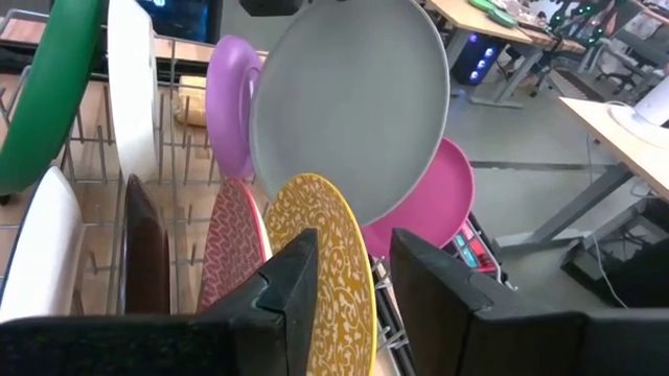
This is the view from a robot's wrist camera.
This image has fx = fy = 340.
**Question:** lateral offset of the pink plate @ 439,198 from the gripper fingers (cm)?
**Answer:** right 13.5 centimeters

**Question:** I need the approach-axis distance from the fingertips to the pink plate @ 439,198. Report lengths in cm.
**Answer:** 33.6 centimeters

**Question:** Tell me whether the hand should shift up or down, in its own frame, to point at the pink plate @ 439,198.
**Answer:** down

